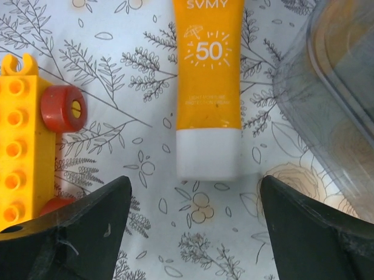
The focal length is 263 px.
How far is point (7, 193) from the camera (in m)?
0.13
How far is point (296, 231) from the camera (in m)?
0.10
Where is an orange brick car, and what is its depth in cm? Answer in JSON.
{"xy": [5, 164], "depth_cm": 13.3}
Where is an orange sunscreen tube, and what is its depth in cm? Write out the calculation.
Location: (209, 91)
Opposite edges: (177, 90), (239, 90)
Span in the image = 239 - 177 = 62 px
Actual span ~ 3.3 cm
Depth = focal length * actual span / span in the image = 263 * 3.3 / 62 = 14.0 cm
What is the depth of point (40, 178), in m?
0.14
